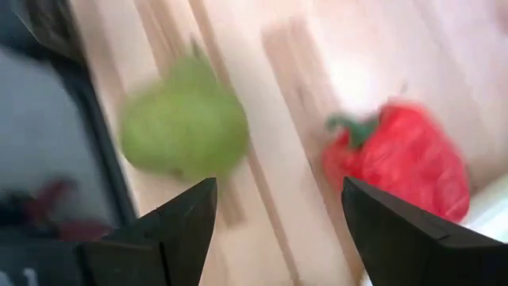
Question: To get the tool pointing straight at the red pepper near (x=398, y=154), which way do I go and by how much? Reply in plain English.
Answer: 2.5 in to the right and 0.1 in up, then it's aligned.

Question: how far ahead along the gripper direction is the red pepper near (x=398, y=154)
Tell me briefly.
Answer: Around 1.2 in to go.

